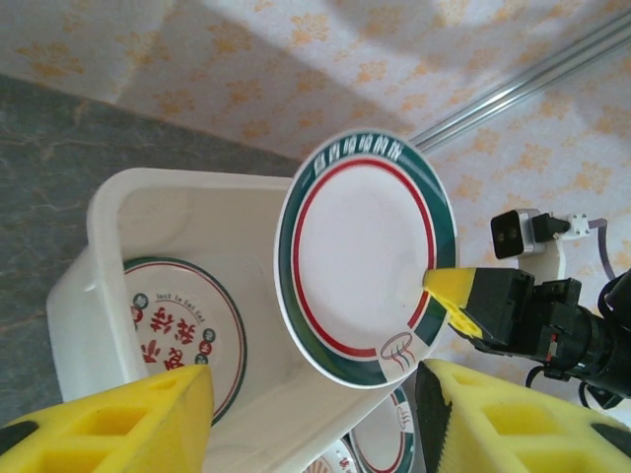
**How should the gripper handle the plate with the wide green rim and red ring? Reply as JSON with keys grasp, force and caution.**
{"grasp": "pinch the rim between the fingertips", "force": "firm enough to stop slipping, but gentle", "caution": "keep it from knocking against the bin wall or the other plates"}

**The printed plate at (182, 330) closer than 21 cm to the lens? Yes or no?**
no

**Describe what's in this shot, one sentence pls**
A wrist or gripper camera with yellow fingertips looks down at a green-rimmed plate held up over a white plastic bin, with more printed plates below, a second black gripper with a yellow tip at the right, and a floral-patterned surface behind.

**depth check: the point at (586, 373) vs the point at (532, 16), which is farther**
the point at (532, 16)

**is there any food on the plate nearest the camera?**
No, it's empty.

